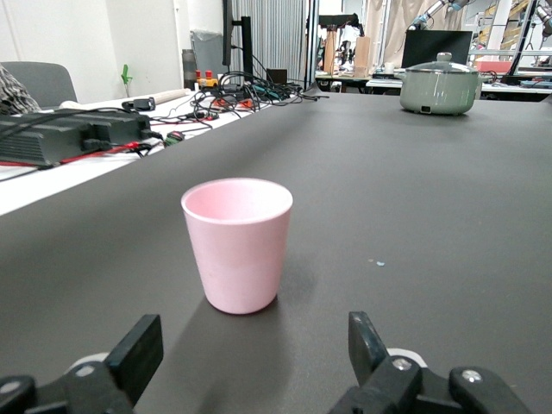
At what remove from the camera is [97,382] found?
0.327 feet

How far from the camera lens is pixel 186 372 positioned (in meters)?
0.199

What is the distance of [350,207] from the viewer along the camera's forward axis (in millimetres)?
426

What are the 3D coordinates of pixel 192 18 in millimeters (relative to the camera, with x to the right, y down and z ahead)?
(-641, -1430, 2467)

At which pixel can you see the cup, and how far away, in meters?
(237, 247), 0.211 meters

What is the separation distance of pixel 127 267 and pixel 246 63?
133.5cm

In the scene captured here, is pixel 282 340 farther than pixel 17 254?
No

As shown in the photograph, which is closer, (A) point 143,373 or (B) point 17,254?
(A) point 143,373

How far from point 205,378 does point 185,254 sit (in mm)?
142

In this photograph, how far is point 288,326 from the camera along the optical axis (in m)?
0.236

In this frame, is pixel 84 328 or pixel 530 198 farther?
pixel 530 198

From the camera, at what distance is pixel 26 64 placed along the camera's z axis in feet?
6.134

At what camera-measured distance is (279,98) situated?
1.428 meters

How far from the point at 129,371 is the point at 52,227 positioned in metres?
0.317

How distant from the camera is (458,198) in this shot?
455mm

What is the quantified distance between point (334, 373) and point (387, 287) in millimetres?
102

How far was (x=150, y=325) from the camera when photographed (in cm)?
13.9

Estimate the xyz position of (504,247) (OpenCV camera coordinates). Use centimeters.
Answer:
(23.1, 3.7, 34.0)
